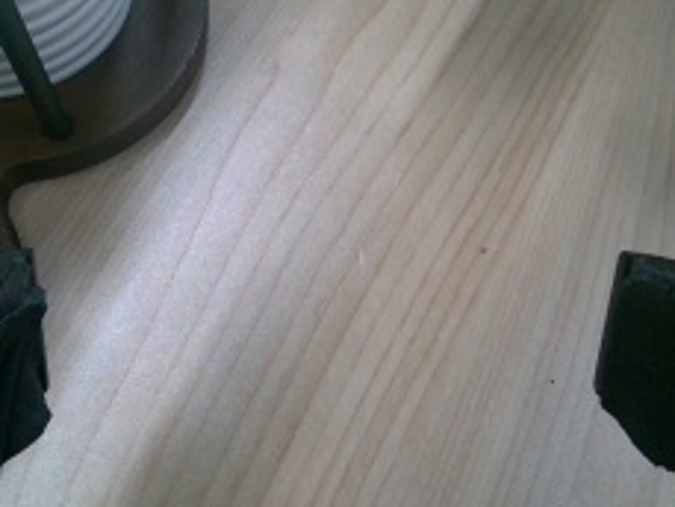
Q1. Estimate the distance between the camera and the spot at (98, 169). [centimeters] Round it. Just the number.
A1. 17

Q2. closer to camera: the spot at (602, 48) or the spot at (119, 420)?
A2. spot at (119, 420)

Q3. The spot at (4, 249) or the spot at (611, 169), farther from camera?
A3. spot at (611, 169)

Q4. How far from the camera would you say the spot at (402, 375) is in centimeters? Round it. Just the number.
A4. 16

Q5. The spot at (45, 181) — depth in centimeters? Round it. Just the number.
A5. 17

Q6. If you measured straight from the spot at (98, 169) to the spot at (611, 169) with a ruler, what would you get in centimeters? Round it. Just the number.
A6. 15

